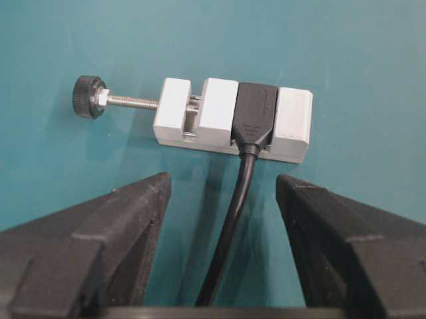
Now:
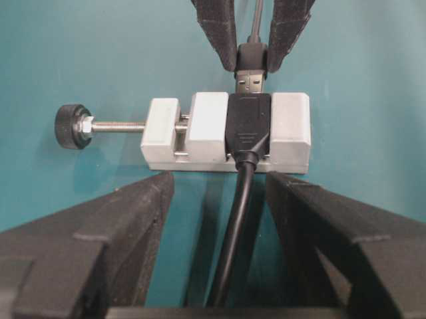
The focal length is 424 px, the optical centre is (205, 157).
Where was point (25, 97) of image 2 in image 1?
[40, 57]
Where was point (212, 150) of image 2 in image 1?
[219, 137]
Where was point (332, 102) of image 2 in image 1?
[332, 93]
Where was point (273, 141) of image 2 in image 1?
[276, 136]
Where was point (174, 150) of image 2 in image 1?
[183, 131]
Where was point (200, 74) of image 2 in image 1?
[210, 51]
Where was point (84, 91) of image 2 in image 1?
[97, 57]
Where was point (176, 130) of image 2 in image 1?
[186, 112]
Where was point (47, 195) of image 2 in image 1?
[62, 159]
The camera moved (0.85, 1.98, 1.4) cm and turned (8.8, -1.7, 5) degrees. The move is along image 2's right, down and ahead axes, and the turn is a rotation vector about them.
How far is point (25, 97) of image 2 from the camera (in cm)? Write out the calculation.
Same point in image 1: (40, 57)
Lens distortion: small
Corrected for the turn = (40, 57) rotated by (-8.8, 1.7, -5) degrees = (53, 138)
Disparity in y = 138 − 97 = 41 px
Pixels from centre = 138 − 157 = -19 px
Depth = (focal length × move down − pixels from centre × move ahead) / disparity = (424 × 1.98 − (-19) × 1.4) / 41 = (839.52 − (-26.6)) / 41 = 866.12 / 41 = 21.1 cm
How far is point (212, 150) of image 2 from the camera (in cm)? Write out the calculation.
Same point in image 1: (219, 137)
Lens distortion: small
Corrected for the turn = (219, 137) rotated by (-8.8, 1.7, -5) degrees = (233, 201)
Disparity in y = 201 − 150 = 51 px
Pixels from centre = 201 − 157 = 44 px
Depth = (focal length × move down − pixels from centre × move ahead) / disparity = (424 × 1.98 − 44 × 1.4) / 51 = (839.52 − 61.6) / 51 = 777.92 / 51 = 15.3 cm
